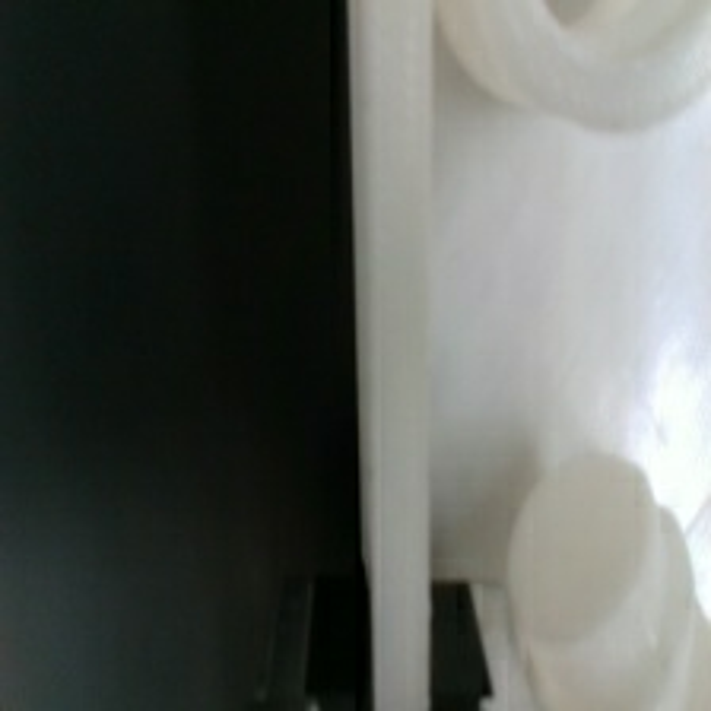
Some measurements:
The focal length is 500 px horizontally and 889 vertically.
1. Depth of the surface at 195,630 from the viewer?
It's 96 millimetres away.
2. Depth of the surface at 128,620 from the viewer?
It's 93 millimetres away.
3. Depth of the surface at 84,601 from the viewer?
It's 91 millimetres away.
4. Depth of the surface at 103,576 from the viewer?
It's 91 millimetres away.
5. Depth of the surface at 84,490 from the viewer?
It's 87 millimetres away.
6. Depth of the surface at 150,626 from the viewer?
It's 94 millimetres away.
